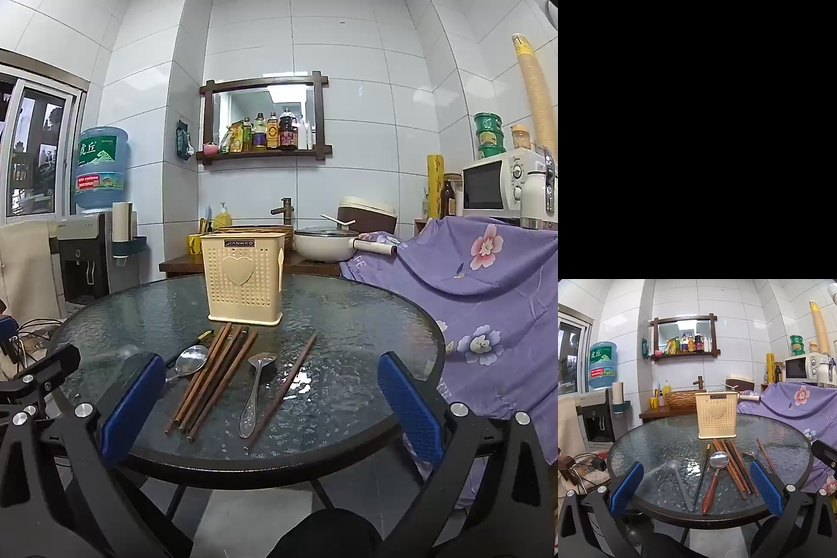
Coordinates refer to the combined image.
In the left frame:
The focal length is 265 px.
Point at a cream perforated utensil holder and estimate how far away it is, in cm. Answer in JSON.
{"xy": [242, 279], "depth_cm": 44.7}
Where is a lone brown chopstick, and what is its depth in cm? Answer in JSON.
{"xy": [277, 401], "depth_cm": 25.8}
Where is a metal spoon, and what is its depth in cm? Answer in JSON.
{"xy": [254, 391], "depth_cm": 27.6}
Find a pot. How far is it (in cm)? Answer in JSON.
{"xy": [324, 246], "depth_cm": 101.8}
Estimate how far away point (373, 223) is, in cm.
115.7
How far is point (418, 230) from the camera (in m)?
1.324
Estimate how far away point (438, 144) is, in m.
1.208
